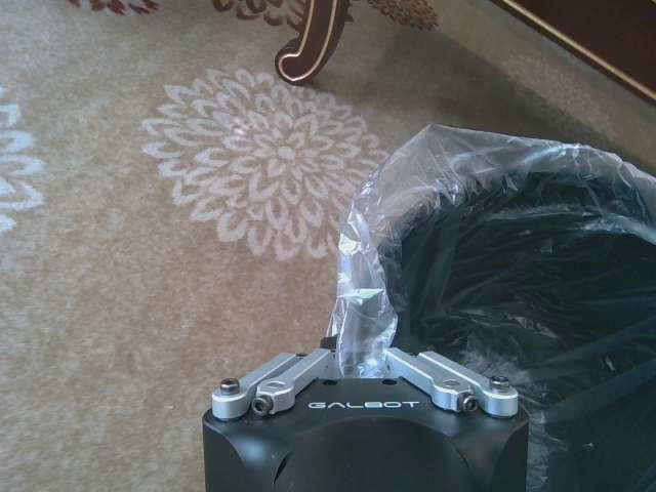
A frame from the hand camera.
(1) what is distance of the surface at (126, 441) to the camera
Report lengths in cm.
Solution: 41.2 cm
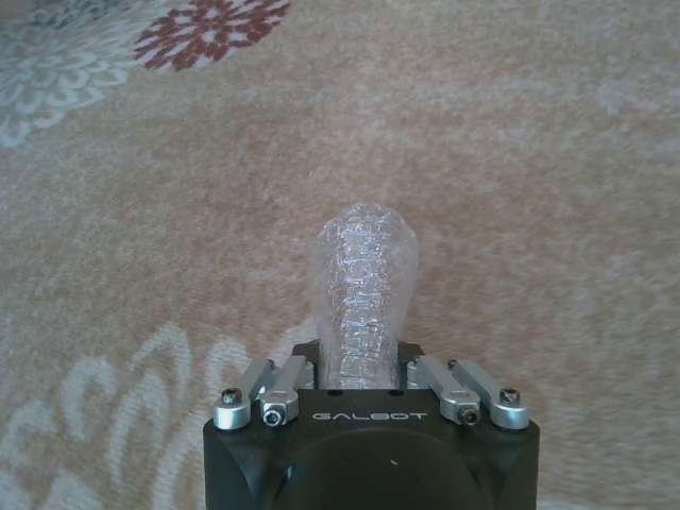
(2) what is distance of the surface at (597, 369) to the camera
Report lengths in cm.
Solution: 20.7 cm
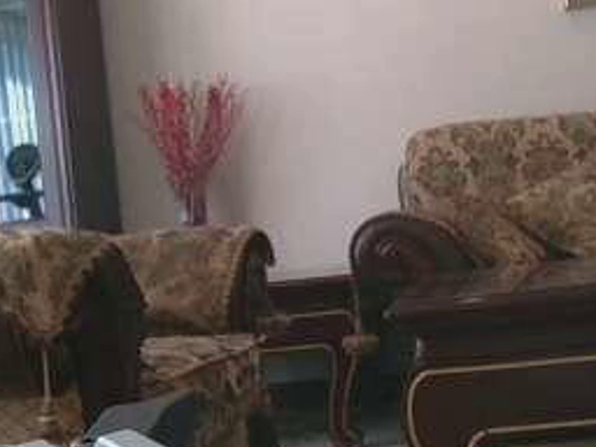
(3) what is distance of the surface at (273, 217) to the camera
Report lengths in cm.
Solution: 360.8 cm
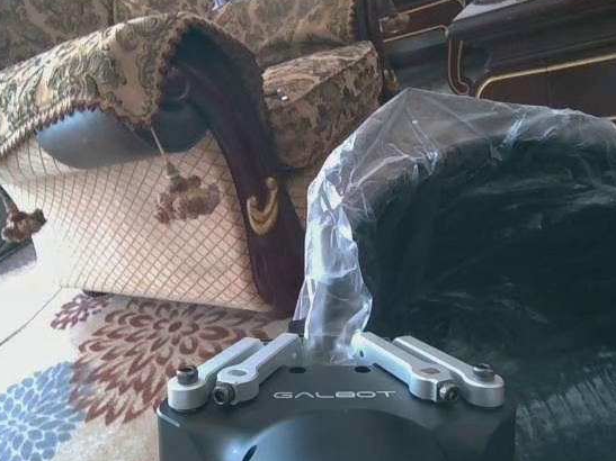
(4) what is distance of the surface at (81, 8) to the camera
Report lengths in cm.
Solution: 122.5 cm
